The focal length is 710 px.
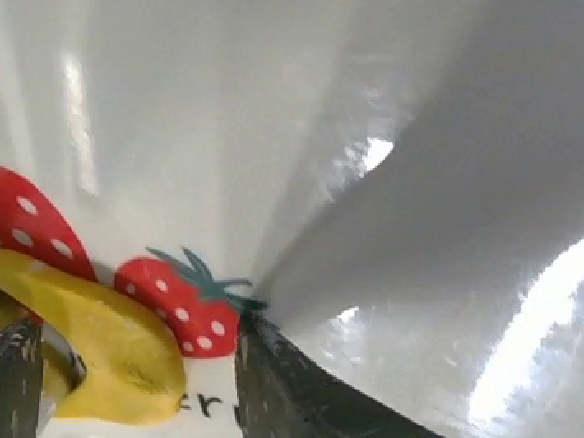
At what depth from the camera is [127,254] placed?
148 mm

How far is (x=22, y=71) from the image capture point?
121mm

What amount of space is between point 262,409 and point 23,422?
41 millimetres

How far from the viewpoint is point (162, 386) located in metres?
0.168

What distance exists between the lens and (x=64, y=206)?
0.473 ft

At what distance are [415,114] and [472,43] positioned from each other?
0.50 inches

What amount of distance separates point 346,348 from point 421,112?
0.057 metres

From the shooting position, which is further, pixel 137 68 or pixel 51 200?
pixel 51 200

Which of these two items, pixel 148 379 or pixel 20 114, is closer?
pixel 20 114

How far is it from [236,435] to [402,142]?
0.109 metres

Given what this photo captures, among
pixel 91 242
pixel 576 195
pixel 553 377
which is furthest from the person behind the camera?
pixel 91 242

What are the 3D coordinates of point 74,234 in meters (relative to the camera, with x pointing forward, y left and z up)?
(0.150, 0.048, -0.003)

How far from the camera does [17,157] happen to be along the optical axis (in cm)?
13.8

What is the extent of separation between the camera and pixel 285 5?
0.096 metres

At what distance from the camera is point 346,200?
11.6 cm

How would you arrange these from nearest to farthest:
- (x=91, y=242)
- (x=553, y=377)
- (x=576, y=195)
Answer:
1. (x=576, y=195)
2. (x=553, y=377)
3. (x=91, y=242)

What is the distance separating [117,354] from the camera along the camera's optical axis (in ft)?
0.545

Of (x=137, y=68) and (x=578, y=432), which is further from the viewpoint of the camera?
(x=578, y=432)

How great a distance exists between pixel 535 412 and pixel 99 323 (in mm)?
91

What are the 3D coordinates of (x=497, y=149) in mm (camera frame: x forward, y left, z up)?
(100, -26, 9)

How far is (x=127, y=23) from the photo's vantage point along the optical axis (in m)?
0.107

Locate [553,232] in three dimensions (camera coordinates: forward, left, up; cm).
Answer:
(10.6, -3.5, -0.2)
